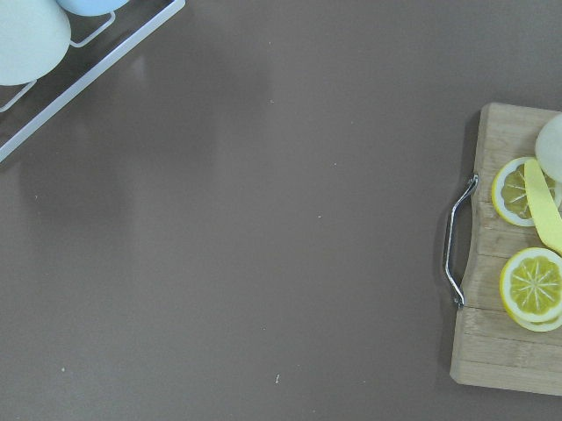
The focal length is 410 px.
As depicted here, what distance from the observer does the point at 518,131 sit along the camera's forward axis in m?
0.344

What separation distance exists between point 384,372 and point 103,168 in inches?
11.88

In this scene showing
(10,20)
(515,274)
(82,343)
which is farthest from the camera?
(82,343)

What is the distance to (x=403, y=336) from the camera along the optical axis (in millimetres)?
353

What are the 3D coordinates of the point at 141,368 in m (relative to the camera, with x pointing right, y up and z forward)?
(-0.121, -0.135, 0.353)

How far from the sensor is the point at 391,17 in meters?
0.362

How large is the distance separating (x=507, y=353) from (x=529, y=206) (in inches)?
4.85

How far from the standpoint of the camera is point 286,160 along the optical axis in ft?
1.174

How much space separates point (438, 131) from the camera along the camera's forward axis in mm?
359

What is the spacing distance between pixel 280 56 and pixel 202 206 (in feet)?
0.489

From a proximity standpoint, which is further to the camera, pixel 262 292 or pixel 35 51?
pixel 262 292

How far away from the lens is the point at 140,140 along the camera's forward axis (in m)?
0.358

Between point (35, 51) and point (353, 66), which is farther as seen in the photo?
point (353, 66)

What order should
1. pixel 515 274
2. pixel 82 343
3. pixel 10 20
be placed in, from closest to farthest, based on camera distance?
pixel 10 20 < pixel 515 274 < pixel 82 343

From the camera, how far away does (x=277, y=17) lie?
36.1 cm

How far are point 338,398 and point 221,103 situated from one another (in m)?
0.276

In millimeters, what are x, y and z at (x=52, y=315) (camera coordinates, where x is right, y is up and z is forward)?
(-199, -89, 354)

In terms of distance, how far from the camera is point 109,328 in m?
0.354

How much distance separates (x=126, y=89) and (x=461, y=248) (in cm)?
32.4

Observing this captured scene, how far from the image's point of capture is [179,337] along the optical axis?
1.159 feet

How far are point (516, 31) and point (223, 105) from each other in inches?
10.59

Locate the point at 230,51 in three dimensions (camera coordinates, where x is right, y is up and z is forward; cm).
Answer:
(-4.5, 14.3, 36.1)

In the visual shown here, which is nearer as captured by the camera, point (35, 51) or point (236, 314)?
point (35, 51)
